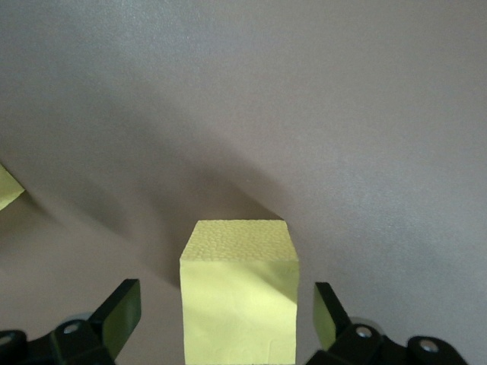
Input: Which vertical direction in the frame gets the green block located at x=240, y=265 over to the yellow block located at x=11, y=189?
Output: up
Input: If the robot picked up the green block located at x=240, y=265, which horizontal direction would it need to carry it to reach the yellow block located at x=11, y=189?
Output: left
